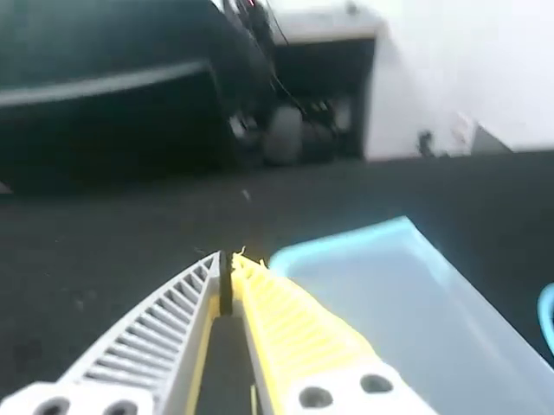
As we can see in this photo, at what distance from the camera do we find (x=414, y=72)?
1.502m

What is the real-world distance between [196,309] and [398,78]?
62.77 inches

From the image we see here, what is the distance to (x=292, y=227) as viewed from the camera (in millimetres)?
374

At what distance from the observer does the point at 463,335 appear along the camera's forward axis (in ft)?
0.837

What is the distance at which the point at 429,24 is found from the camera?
4.626 feet

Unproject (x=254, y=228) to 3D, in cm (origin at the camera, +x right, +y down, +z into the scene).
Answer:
(-1.3, 2.5, 37.8)

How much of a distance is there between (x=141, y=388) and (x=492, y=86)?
1516 millimetres

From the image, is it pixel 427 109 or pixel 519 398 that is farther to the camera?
pixel 427 109

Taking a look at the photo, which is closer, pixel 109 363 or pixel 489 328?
pixel 109 363

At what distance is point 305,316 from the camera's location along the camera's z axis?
0.097m

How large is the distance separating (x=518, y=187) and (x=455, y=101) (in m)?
1.239

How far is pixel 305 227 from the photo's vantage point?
0.372 metres

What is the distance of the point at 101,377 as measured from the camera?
7.8 cm

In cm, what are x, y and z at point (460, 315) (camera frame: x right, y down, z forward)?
(13.1, 7.6, 26.9)

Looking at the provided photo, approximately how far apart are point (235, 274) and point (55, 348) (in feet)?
0.743

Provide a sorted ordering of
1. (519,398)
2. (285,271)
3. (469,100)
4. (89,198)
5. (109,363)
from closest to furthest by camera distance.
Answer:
(109,363), (519,398), (285,271), (89,198), (469,100)

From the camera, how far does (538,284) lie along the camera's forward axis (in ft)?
0.947

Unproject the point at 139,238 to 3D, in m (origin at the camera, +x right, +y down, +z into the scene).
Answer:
(-0.124, 0.034, 0.382)

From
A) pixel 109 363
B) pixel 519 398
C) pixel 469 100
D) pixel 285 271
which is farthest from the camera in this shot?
pixel 469 100

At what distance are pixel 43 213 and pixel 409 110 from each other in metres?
1.457

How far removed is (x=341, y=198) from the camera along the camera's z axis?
40.9cm

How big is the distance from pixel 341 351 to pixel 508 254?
0.961 ft
